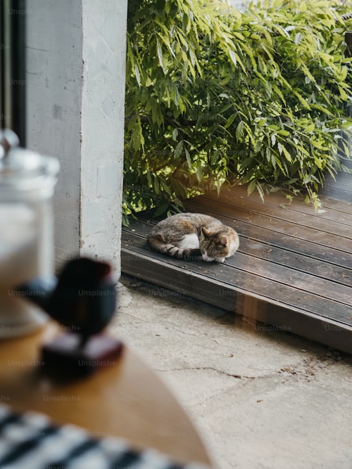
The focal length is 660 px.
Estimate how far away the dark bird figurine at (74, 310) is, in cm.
60.9
